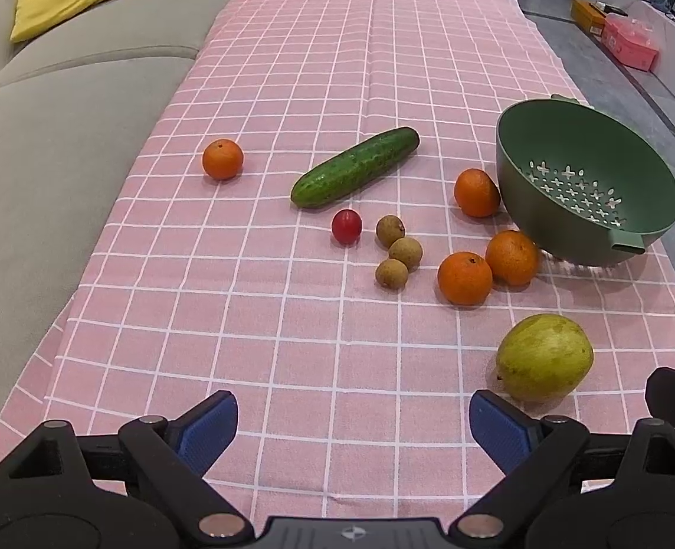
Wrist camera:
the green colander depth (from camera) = 44.6 centimeters
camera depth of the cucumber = 42.1 centimeters
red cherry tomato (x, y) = (347, 226)
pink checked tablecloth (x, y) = (326, 75)
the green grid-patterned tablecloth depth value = no green grid-patterned tablecloth visible
